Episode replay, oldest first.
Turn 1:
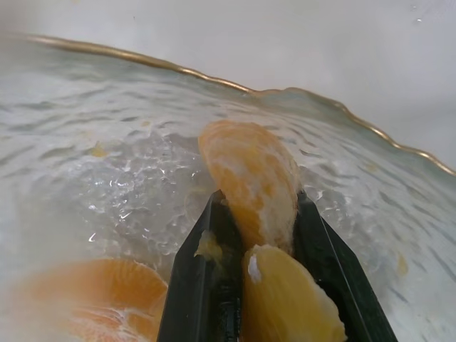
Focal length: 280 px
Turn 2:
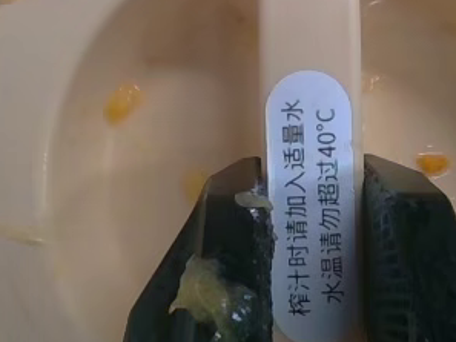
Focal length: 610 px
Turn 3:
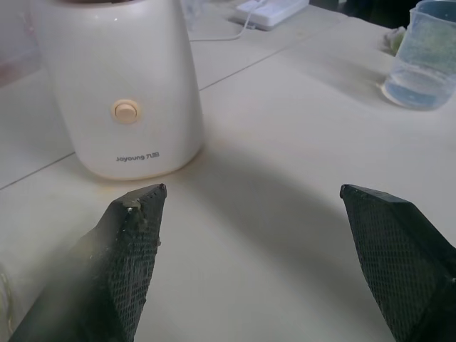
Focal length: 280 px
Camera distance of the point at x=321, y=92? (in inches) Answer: 15.6 in
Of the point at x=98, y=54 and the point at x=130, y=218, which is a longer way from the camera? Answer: The point at x=98, y=54
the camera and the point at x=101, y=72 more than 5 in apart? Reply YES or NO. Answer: YES
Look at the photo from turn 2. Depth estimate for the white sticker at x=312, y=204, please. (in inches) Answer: 3.5 in
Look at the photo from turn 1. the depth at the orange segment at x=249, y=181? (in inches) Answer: 2.9 in
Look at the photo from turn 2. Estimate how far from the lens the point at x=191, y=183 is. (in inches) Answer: 4.5 in
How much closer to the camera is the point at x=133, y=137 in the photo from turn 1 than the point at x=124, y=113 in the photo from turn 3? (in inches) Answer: 4.5 in
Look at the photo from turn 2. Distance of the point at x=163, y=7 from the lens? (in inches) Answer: 4.2 in
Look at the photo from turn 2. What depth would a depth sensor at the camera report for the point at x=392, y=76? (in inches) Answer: 4.5 in
